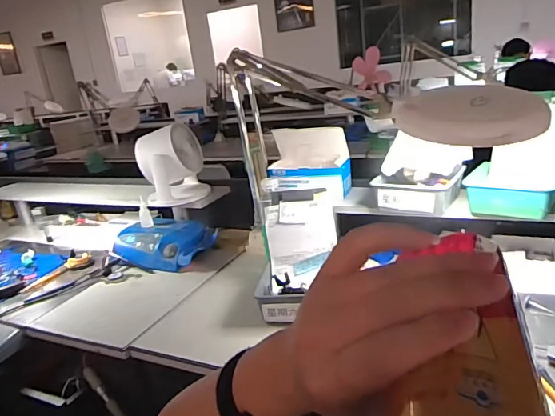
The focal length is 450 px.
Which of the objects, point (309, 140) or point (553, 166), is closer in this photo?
point (553, 166)

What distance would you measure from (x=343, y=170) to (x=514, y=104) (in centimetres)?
45.5

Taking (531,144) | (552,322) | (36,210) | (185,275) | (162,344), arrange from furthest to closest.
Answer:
(36,210) → (185,275) → (531,144) → (162,344) → (552,322)

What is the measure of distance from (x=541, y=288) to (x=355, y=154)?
1418mm

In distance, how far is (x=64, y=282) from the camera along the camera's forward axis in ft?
3.72

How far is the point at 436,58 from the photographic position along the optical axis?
2.40 m

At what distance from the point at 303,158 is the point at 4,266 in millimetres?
842

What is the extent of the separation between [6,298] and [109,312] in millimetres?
253

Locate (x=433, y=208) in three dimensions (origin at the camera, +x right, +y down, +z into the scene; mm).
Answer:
(310, 1, 904)

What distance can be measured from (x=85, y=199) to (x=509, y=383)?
1678mm

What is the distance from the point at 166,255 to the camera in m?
1.14

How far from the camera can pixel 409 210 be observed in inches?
36.60

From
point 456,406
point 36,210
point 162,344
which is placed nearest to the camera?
point 456,406

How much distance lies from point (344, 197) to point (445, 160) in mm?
249

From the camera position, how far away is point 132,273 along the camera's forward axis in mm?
1138

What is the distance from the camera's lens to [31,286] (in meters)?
1.12

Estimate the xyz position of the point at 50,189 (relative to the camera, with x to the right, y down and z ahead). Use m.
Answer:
(-0.836, -0.069, 1.672)

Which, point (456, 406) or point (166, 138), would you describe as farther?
point (166, 138)

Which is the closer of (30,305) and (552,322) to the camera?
(552,322)

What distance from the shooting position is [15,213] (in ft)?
5.49

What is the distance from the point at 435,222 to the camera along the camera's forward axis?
1.12 meters

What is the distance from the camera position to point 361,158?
2.24m

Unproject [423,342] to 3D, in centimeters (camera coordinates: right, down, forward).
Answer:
(6.1, 5.6, 19.1)
